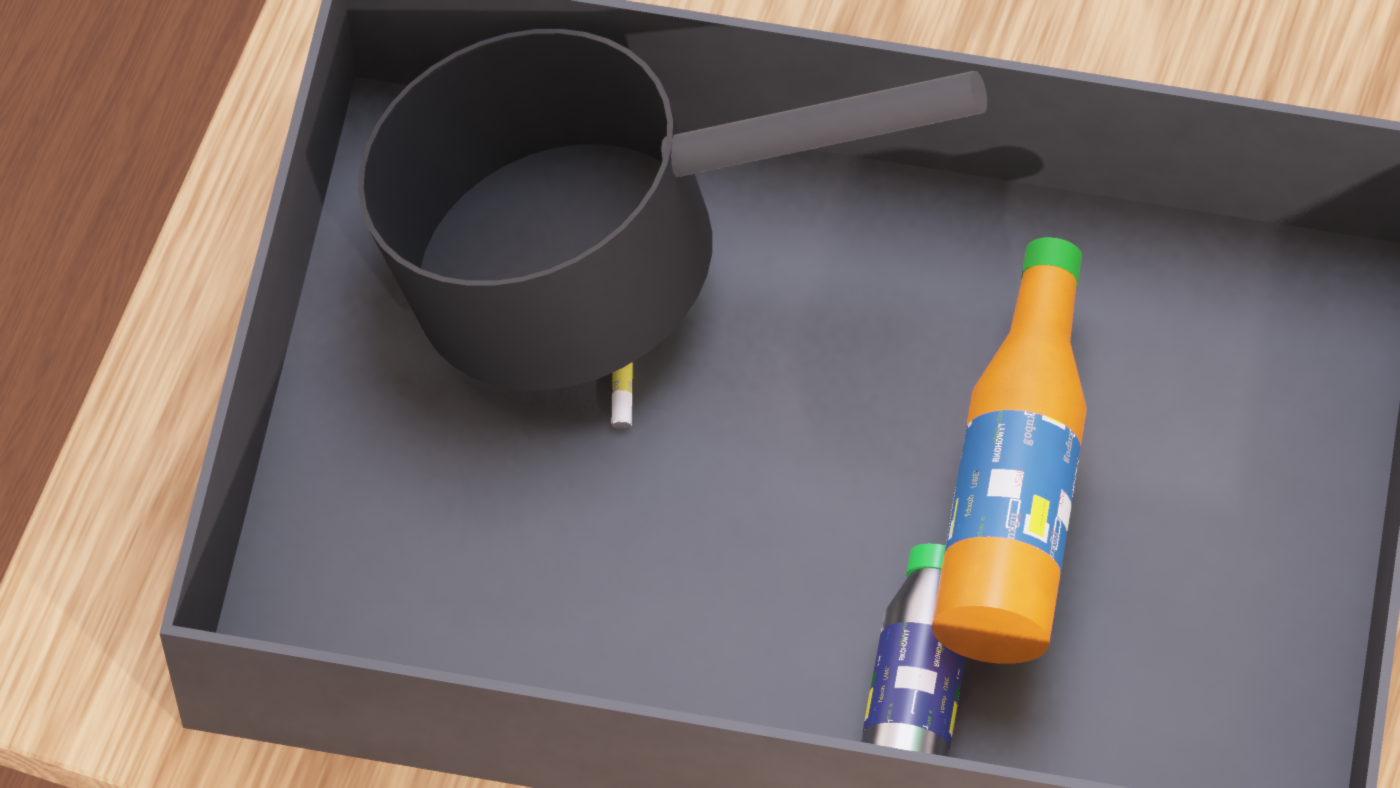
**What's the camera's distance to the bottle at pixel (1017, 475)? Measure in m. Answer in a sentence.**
The depth is 2.4 metres.

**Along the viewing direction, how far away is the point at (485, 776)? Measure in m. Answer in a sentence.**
The point at (485, 776) sits about 2.4 metres away.

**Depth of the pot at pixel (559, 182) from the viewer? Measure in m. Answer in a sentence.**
That's 2.6 metres.

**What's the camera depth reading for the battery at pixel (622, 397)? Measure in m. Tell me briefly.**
Approximately 2.5 metres.

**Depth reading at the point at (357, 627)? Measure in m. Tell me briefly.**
Roughly 2.5 metres.

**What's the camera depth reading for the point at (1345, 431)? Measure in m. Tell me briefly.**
2.5 metres or so.

